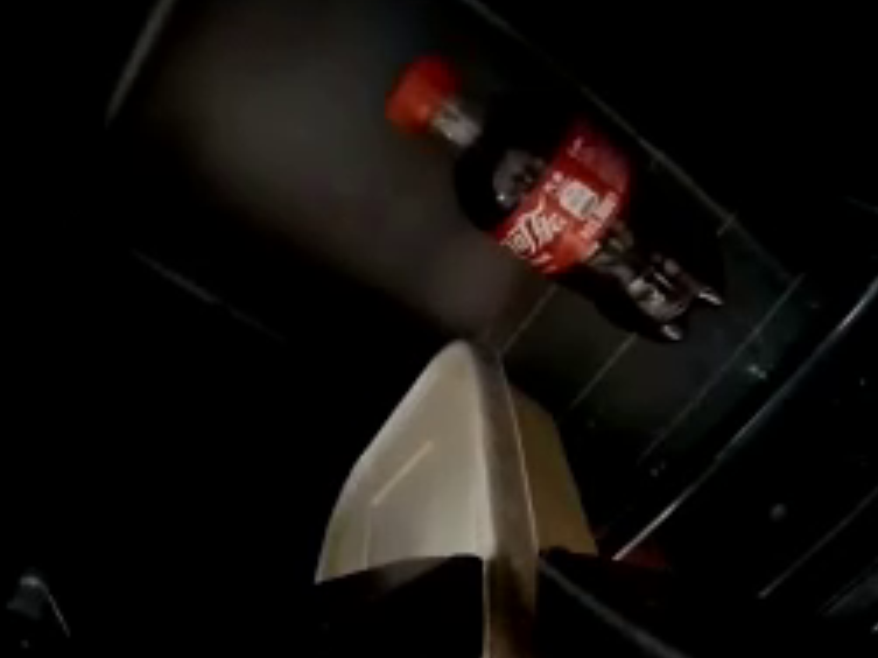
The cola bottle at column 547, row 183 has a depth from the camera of 7.6 inches.
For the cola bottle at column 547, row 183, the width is 2.4 inches.
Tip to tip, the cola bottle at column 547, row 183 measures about 6.1 inches.
